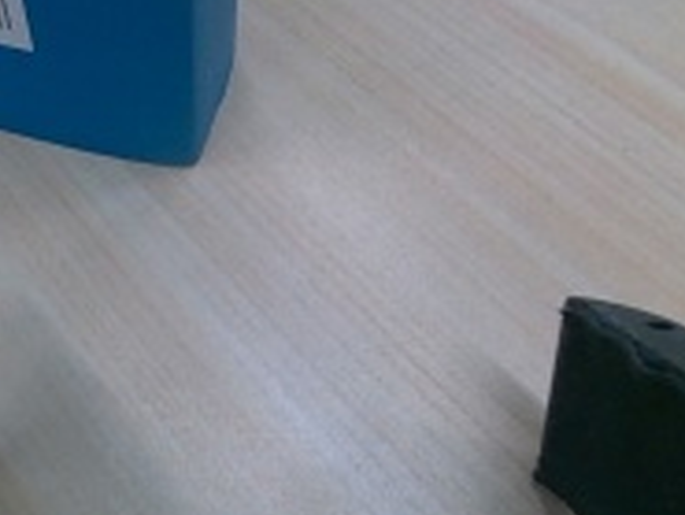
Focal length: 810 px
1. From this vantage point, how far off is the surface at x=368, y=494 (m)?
approx. 0.106 m
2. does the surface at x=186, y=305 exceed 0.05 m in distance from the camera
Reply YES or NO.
YES
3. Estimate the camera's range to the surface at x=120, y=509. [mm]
approx. 100 mm
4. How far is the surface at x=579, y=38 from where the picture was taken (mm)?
approx. 156 mm
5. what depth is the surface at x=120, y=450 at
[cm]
approx. 10.4 cm
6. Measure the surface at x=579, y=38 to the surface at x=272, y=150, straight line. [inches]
approx. 2.4 in
